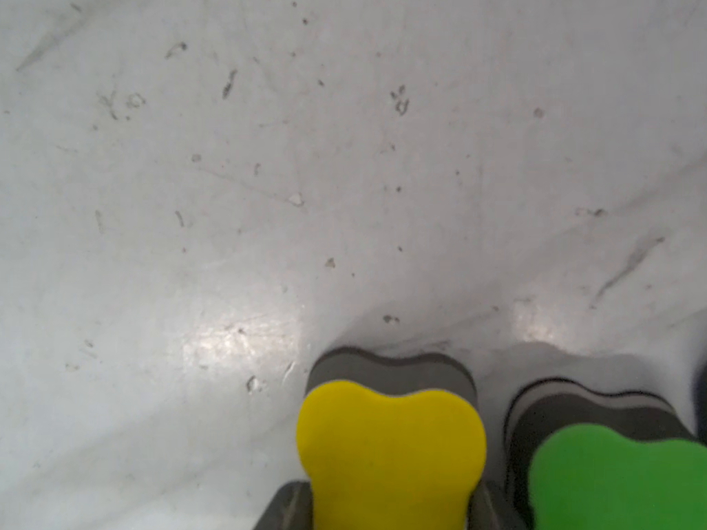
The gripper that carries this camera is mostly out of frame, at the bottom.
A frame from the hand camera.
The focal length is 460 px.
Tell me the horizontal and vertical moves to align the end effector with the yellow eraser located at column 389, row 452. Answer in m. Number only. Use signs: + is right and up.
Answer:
(-0.001, 0.017)
